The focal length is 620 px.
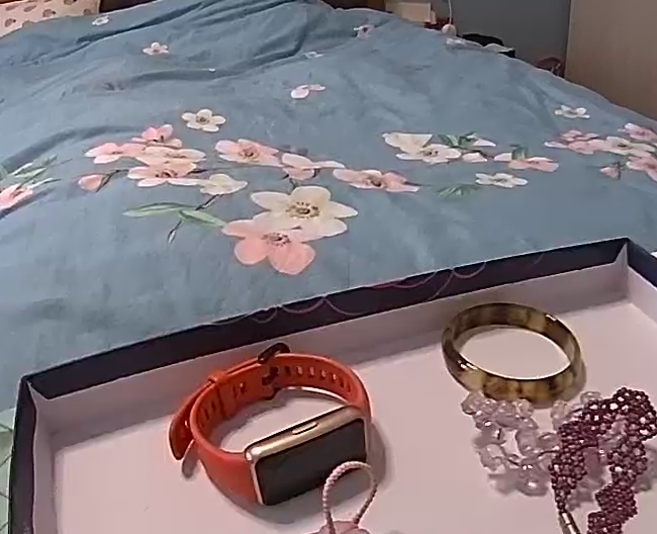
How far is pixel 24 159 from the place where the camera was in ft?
2.364

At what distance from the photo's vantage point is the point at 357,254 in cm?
49.0

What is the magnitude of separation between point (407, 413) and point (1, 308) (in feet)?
1.090

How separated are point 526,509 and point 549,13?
8.755ft

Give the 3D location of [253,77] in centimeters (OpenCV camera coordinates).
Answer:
(-15.4, -39.0, 122.6)

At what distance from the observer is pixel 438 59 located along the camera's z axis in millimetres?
1290

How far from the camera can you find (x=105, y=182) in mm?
586

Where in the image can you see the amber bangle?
(511, 351)

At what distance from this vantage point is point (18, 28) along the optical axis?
1673mm

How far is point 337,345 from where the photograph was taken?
263 mm

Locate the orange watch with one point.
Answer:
(285, 425)

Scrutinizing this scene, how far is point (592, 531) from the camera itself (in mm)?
177

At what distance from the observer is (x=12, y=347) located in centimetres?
39.0

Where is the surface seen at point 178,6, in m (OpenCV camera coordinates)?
(-0.441, -0.782, 1.690)

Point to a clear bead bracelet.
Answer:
(500, 434)

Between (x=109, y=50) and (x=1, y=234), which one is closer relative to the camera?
(x=1, y=234)

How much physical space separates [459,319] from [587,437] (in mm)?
89

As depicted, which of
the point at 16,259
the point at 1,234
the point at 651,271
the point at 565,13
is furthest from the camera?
the point at 565,13

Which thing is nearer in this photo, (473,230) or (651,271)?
(651,271)

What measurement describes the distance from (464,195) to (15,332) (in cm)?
43.6

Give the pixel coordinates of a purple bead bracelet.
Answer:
(607, 450)
